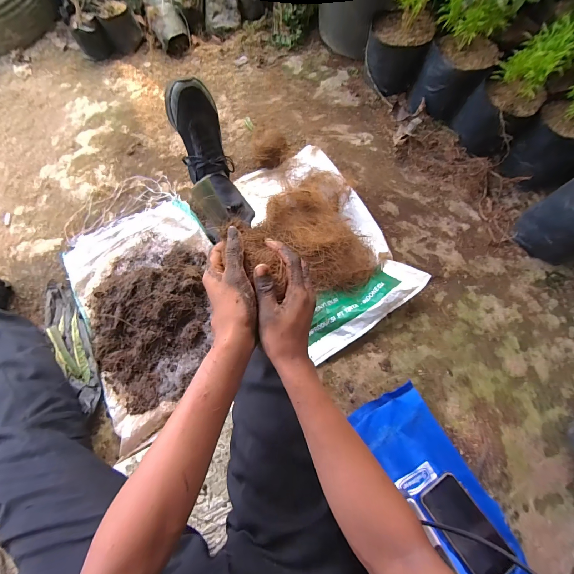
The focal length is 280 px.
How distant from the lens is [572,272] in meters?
0.659

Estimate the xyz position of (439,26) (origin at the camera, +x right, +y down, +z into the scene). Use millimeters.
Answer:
(353, -603, 644)

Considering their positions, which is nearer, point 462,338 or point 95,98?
point 462,338

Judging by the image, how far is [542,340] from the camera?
0.627m

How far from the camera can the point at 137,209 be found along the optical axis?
0.735m

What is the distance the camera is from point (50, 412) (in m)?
0.491

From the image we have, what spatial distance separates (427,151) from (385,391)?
0.628 m

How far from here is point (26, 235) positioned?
2.321 feet

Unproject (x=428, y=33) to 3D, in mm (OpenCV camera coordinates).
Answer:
(335, -597, 656)

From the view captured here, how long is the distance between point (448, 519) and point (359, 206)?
655 millimetres

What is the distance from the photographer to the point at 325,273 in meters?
0.605

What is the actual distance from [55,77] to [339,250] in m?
1.031

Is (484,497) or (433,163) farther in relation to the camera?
(433,163)

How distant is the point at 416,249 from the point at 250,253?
0.526 m

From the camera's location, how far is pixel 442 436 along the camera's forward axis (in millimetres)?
554

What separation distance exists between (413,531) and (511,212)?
2.420 ft

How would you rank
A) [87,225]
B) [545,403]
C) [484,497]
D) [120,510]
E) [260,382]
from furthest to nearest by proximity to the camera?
1. [87,225]
2. [545,403]
3. [484,497]
4. [260,382]
5. [120,510]

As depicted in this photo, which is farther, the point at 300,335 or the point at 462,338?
the point at 462,338

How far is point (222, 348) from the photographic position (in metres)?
0.280

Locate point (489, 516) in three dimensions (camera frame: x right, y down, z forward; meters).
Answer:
(0.380, 0.430, 0.522)

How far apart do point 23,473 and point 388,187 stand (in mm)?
909

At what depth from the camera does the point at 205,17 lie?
84.2cm

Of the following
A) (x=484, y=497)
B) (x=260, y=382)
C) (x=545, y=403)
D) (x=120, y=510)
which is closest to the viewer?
(x=120, y=510)
